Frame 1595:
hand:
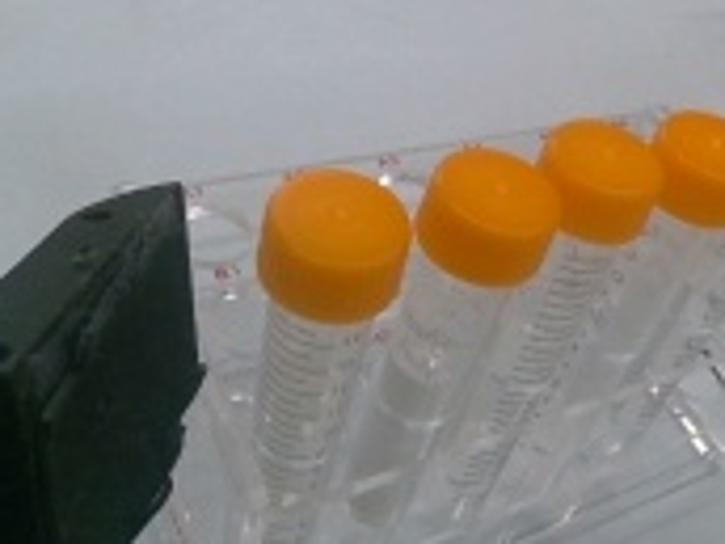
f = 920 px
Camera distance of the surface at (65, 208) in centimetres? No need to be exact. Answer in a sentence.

The distance between the lens and the surface at (65, 208) is 29 centimeters.

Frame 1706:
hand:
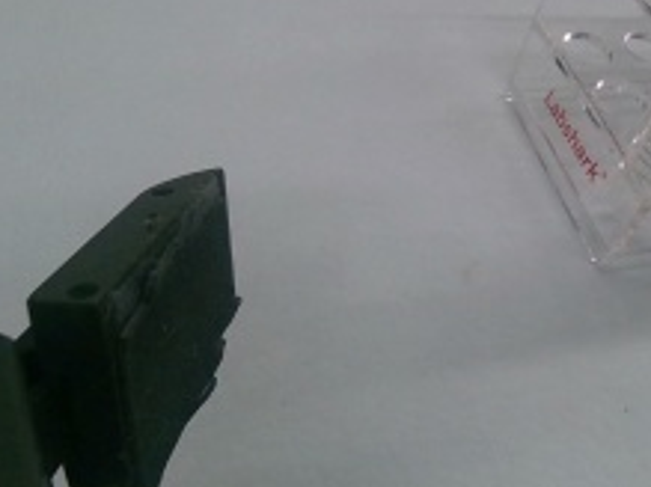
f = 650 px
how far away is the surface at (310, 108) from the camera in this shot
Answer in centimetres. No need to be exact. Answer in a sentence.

The surface at (310, 108) lies at roughly 22 centimeters from the camera.

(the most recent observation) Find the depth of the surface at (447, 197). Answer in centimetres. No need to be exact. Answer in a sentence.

The surface at (447, 197) appears at a camera distance of 20 centimeters.

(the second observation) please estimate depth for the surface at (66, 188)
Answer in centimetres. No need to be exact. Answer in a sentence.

The depth of the surface at (66, 188) is 19 centimeters.

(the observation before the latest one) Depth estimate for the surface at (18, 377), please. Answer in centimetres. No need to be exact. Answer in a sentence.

Looking through the camera, the surface at (18, 377) is about 7 centimeters away.

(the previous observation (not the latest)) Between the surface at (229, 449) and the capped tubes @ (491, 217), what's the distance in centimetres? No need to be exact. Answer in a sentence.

The distance from the surface at (229, 449) to the capped tubes @ (491, 217) is 6 centimeters.

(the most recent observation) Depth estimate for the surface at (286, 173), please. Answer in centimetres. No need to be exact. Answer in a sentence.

Judging by eye, the surface at (286, 173) is 20 centimeters from the camera.

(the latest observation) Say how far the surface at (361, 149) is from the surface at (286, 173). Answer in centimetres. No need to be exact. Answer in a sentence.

The segment joining the surface at (361, 149) and the surface at (286, 173) has a length of 3 centimeters.

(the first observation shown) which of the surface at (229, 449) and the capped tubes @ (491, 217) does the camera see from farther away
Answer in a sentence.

Between the capped tubes @ (491, 217) and the surface at (229, 449), the one that lies farther from the camera is the surface at (229, 449).

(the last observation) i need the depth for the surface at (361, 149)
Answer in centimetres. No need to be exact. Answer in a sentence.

Judging by eye, the surface at (361, 149) is 21 centimeters from the camera.

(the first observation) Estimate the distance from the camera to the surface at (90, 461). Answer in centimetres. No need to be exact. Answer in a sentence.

The surface at (90, 461) appears at a camera distance of 7 centimeters.

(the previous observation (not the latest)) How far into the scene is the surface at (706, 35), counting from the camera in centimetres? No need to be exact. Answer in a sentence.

The z-distance from the camera to the surface at (706, 35) is 44 centimeters.

